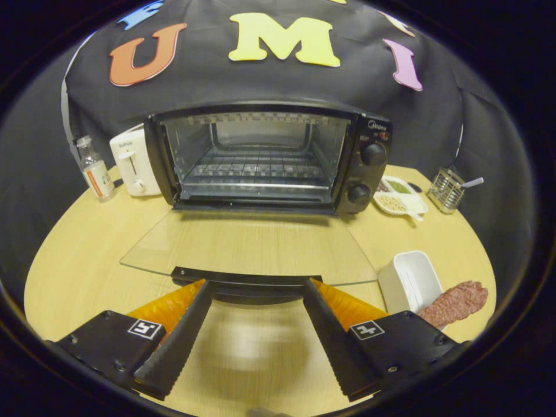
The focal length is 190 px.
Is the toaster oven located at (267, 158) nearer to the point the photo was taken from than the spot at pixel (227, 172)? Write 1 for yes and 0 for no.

0

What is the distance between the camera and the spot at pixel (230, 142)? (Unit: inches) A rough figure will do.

Roughly 18 in

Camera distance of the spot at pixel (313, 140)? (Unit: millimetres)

Roughly 433 mm

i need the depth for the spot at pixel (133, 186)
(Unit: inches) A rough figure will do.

Roughly 12 in

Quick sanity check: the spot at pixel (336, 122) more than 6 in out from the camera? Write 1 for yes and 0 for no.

1

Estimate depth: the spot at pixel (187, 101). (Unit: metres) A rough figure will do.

Roughly 0.44 m

